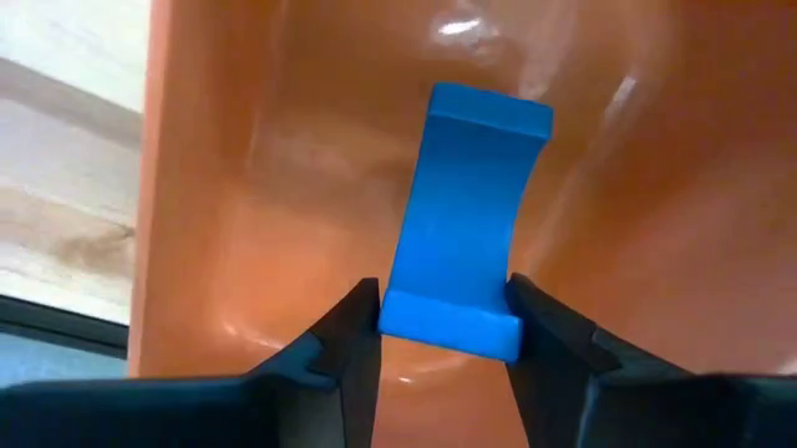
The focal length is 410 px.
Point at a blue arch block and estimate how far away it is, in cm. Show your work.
Location: (488, 128)
Endpoints: (446, 346), (504, 96)
Size in the image = √((504 - 446)² + (346 - 96)²) = 257 px
Actual size ≈ 6.3 cm
Depth = focal length × actual size / size in the image = 410 × 6.3 / 257 = 10.1 cm
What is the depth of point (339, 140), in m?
0.13
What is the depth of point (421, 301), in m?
0.09
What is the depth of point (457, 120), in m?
0.10
